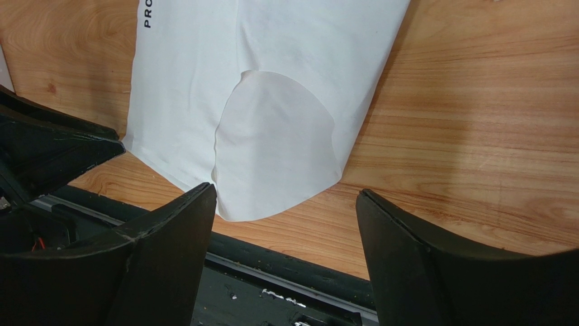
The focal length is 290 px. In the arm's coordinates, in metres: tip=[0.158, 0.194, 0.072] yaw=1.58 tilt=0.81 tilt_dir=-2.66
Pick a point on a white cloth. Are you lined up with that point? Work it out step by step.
White cloth: at (258, 69)
Where the gripper would land if lowered vertically: (325, 171)
Gap right in the image ~ -0.051 m
Gap up in the image ~ 0.072 m
Image right, in the arm's axes = (cos(yaw), sin(yaw)) = (cos(1.58), sin(1.58)) = (-0.009, 1.000)
Image up, in the arm's axes = (-sin(yaw), cos(yaw)) = (-1.000, -0.009)
Move = gap right * image right + gap up * image up = -0.051 * (-0.009, 1.000) + 0.072 * (-1.000, -0.009) = (-0.072, -0.052) m
New position = tip + move = (0.158, 0.194) + (-0.072, -0.052) = (0.086, 0.142) m
Length of the move = sqrt((-0.072)**2 + (-0.052)**2) = 0.089 m
Lined up (within 0.02 m)? 0.089 >= 0.02, so no
